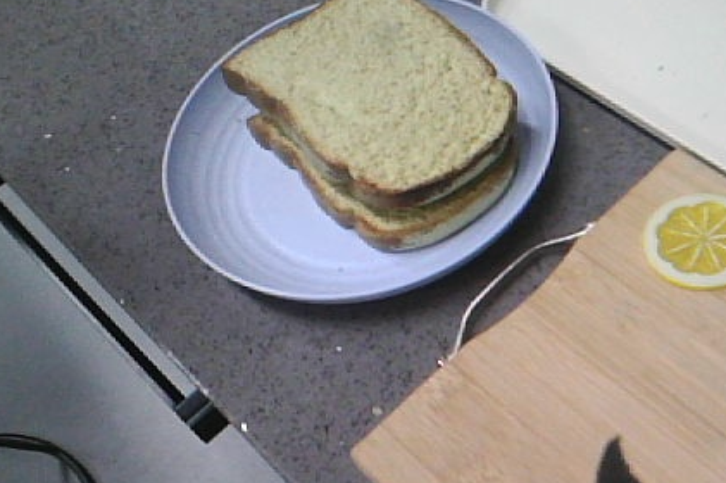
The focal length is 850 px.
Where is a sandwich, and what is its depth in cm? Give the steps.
Location: (378, 99)
Opposite edges: (298, 21), (481, 213)
Size in pixels = sqrt((481 - 298)**2 + (213 - 21)**2) = 265 px
Real size ~ 15.1 cm
Distance from the camera = focal length * real size / size in pixels = 850 * 15.1 / 265 = 48.4 cm
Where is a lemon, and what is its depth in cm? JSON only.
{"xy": [704, 240], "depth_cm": 42.0}
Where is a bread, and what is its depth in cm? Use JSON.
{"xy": [390, 228], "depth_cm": 45.0}
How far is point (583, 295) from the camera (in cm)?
41.8
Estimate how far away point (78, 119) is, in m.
0.557
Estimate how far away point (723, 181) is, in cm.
44.1
